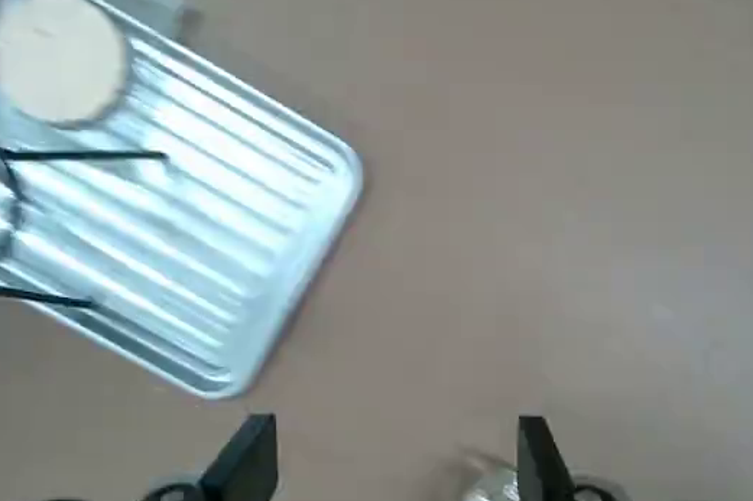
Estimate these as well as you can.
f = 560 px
Seen from the gripper's frame, the fingertips reach the tripod near (85, 156) by moving 0.227m left, 0.088m up and 0.229m forward.
The TCP reaches the tray near (182, 275) after a tool-frame translation of 0.164m left, 0.007m up and 0.227m forward.
